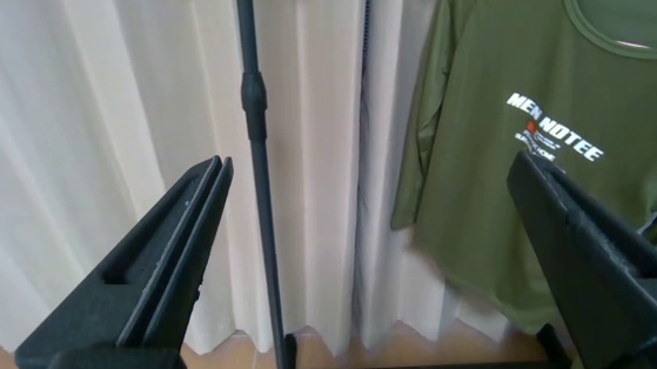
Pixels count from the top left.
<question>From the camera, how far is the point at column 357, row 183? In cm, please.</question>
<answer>81.3 cm.</answer>
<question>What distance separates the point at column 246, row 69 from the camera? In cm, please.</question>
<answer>51.1 cm or so.</answer>
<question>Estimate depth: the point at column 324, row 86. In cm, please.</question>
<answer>It's about 72.0 cm away.</answer>
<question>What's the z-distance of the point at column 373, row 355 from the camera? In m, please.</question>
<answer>Approximately 1.113 m.</answer>
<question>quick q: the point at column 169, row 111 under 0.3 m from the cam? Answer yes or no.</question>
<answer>No</answer>
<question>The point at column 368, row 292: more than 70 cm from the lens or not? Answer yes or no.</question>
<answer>Yes</answer>
